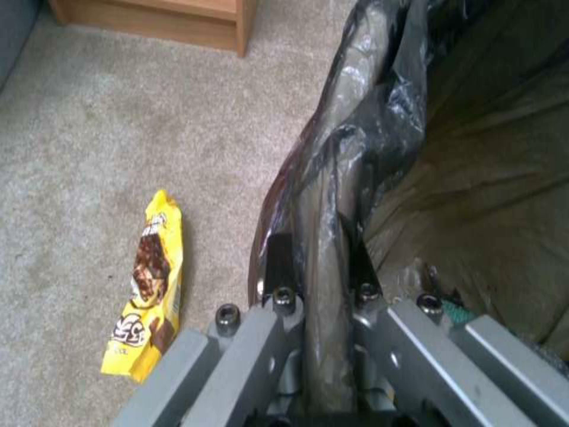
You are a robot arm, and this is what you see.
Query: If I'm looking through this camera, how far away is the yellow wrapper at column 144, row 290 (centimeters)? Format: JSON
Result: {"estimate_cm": 32.6}
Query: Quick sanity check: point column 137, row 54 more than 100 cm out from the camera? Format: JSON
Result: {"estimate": false}
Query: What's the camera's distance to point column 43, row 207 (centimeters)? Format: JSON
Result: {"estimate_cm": 41.6}
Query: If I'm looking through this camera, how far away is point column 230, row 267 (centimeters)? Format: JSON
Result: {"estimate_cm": 40.3}
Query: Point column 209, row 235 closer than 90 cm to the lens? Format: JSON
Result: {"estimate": true}
